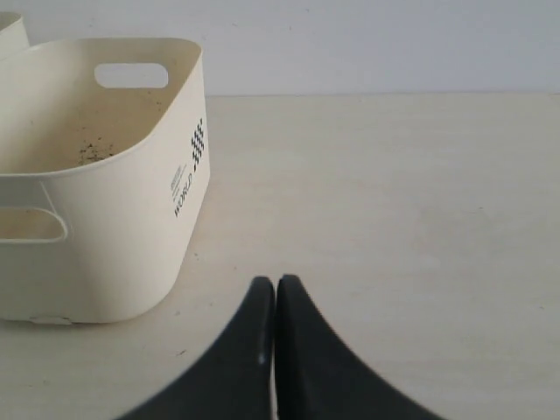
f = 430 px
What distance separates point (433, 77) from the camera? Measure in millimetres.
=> 636mm.
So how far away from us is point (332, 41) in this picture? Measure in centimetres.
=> 61.5cm.
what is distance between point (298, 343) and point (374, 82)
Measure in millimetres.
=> 613mm.
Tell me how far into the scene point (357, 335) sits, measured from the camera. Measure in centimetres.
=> 30.7cm.
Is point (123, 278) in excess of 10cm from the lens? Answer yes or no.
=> Yes.
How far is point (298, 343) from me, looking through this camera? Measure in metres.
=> 0.082m.
